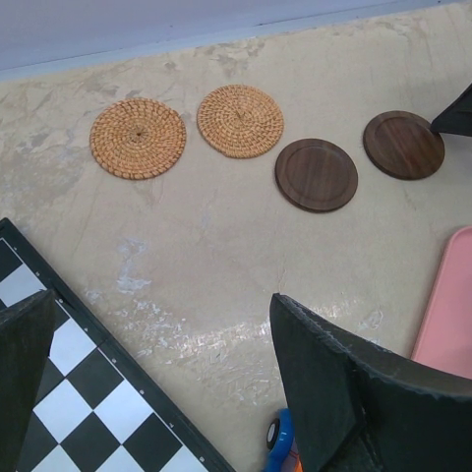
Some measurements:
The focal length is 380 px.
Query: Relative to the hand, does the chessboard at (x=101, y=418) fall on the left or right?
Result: Hmm, left.
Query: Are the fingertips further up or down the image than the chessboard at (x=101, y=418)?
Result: In the image, the fingertips appear further up.
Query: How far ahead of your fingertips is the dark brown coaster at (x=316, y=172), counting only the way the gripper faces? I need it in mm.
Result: About 248 mm.
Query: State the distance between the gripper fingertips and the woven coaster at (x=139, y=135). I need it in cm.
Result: approx 31.7 cm
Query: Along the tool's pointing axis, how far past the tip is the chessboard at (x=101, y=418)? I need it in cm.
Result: 1.8 cm from the fingertips.
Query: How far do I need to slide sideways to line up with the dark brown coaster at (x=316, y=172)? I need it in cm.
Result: 15.4 cm right, more or less.
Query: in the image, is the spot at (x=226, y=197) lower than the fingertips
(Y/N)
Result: N.
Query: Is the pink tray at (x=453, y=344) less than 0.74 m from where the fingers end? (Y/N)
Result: Y
